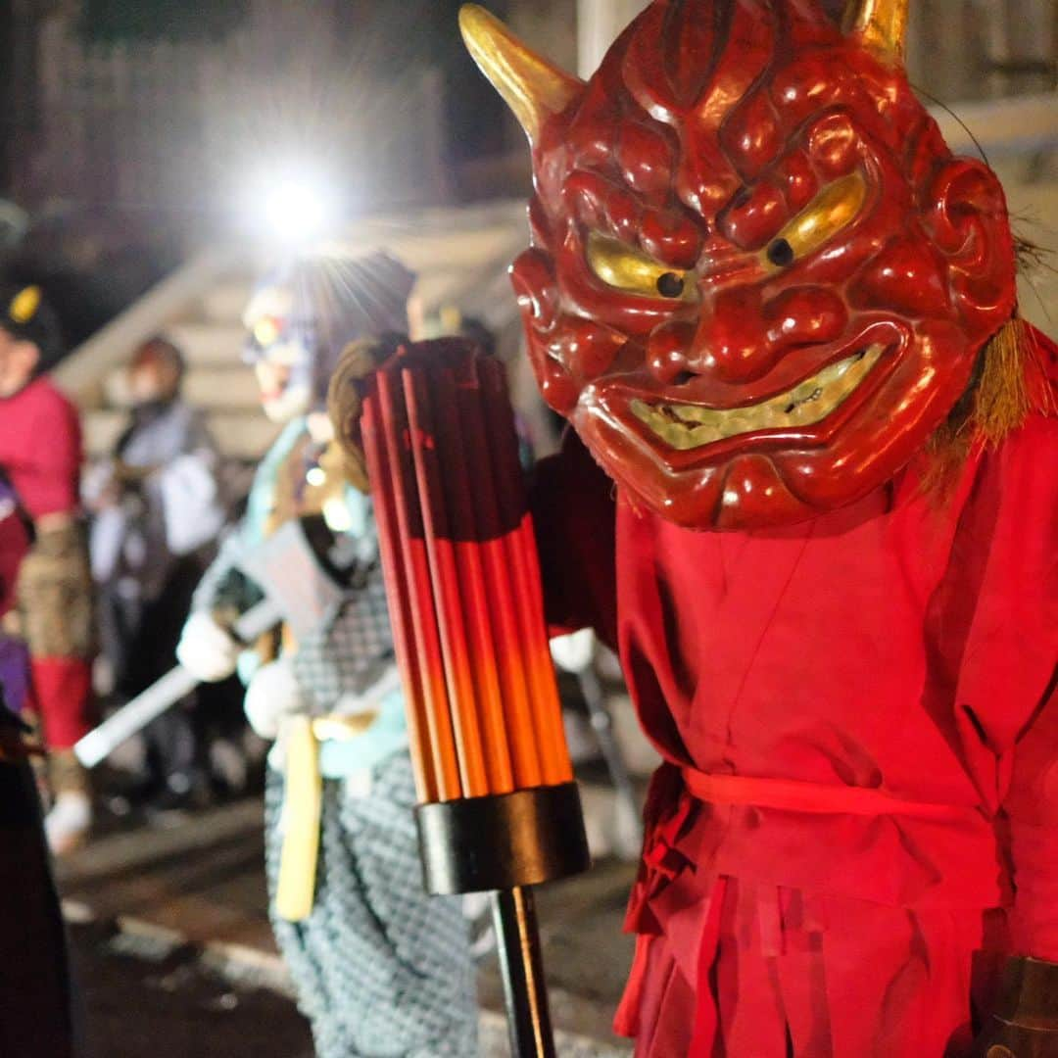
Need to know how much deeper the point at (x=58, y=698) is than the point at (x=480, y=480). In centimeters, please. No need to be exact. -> around 189 centimetres
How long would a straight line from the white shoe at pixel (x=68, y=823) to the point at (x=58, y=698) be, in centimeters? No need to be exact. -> around 35 centimetres
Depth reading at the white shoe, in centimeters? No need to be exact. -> around 396 centimetres
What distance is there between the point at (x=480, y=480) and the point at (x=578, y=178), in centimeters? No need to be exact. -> around 33 centimetres
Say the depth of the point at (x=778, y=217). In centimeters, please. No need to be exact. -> around 158 centimetres
